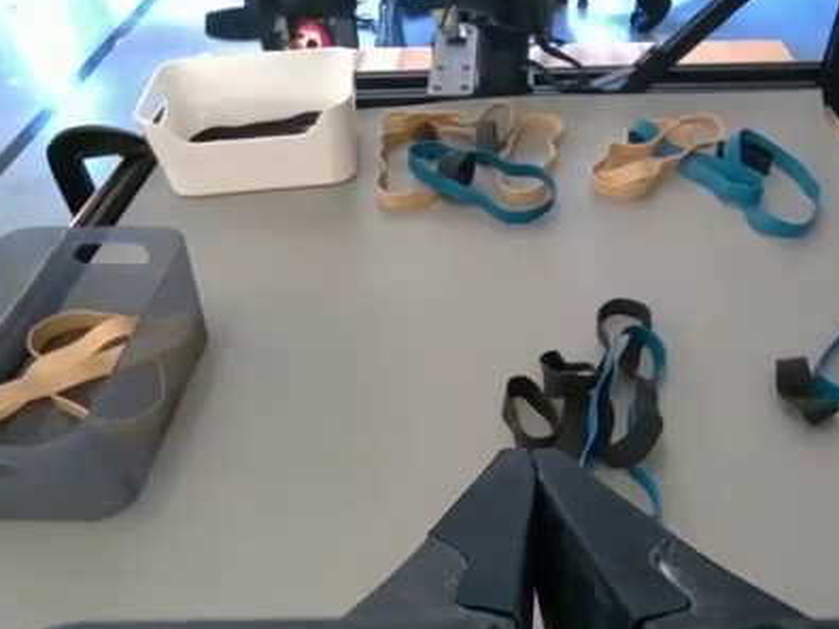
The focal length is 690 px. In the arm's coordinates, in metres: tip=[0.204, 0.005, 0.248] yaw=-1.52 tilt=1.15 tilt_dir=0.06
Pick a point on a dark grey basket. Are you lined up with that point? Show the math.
Dark grey basket: pixel (45, 466)
Going straight down, the gripper lands: below the image
Offset right in the image: about -0.238 m
Offset up in the image: about 0.158 m
Image right, in the arm's axes = (cos(yaw), sin(yaw)) = (cos(-1.52), sin(-1.52)) = (0.051, -0.999)
Image up, in the arm's axes = (-sin(yaw), cos(yaw)) = (0.999, 0.051)
Move = offset right * image right + offset up * image up = -0.238 * (0.051, -0.999) + 0.158 * (0.999, 0.051) = (0.146, 0.246) m
Target = tip + move = (0.204, 0.005) + (0.146, 0.246) = (0.350, 0.251) m
Length of the move = sqrt(0.146^2 + 0.246^2) = 0.286 m
Lined up (within 0.02 m)? 0.286 >= 0.02, so no
